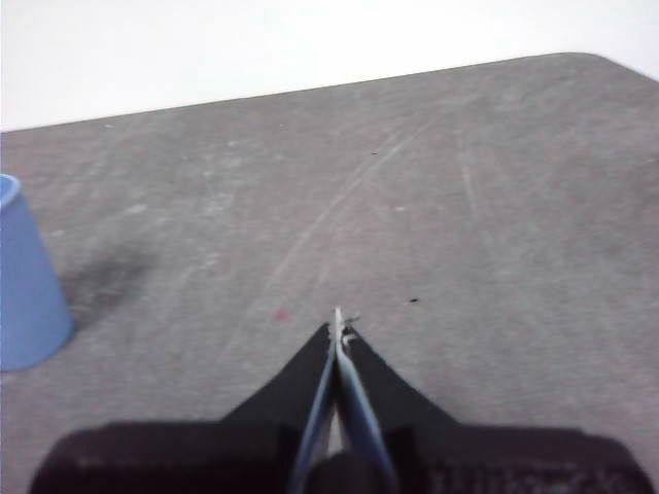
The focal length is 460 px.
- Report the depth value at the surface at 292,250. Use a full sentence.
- The camera is separated from the surface at 292,250 by 36.9 cm.
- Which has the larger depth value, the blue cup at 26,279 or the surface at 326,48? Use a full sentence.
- In terms of distance to the camera, between the blue cup at 26,279 and the surface at 326,48 the larger belongs to the surface at 326,48.
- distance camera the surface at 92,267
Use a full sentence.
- Relative to the camera, the surface at 92,267 sits at a depth of 38.4 cm.
